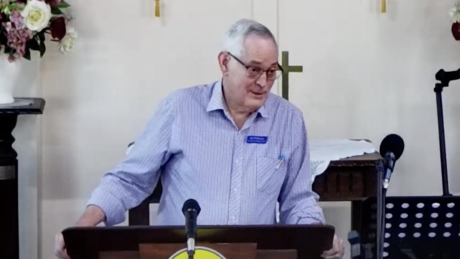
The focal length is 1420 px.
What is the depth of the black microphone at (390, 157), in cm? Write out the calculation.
Edge pixels: (402, 138), (382, 185)
Physical size across the view ≈ 14.6 cm
Size in pixels = √((402 − 382)² + (185 − 138)²) = 51 px
Depth = focal length × physical size ÷ size in pixels = 1420 × 14.6 ÷ 51 = 406.5 cm
